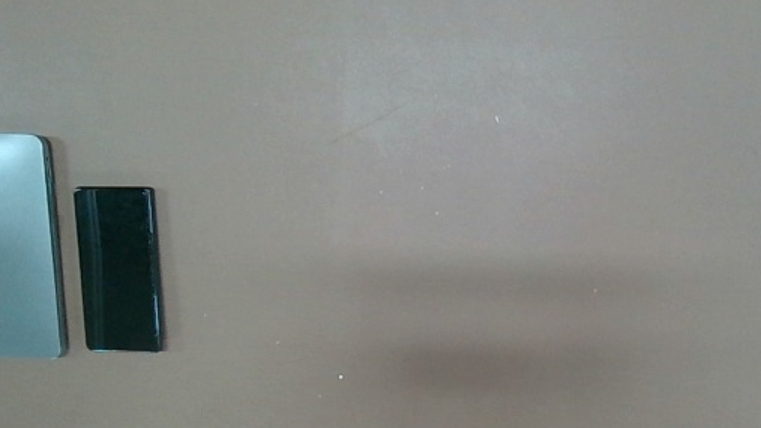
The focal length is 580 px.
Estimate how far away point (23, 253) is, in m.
0.545
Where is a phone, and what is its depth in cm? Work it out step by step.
Position in the image: (117, 269)
Endpoints: (113, 186), (124, 351)
Size in pixels = sqrt((124 - 113)**2 + (351 - 186)**2) = 165 px
Physical size ~ 15.9 cm
Depth = focal length * physical size / size in pixels = 580 * 15.9 / 165 = 55.9 cm
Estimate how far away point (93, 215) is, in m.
0.539
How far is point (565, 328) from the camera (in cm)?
55.3
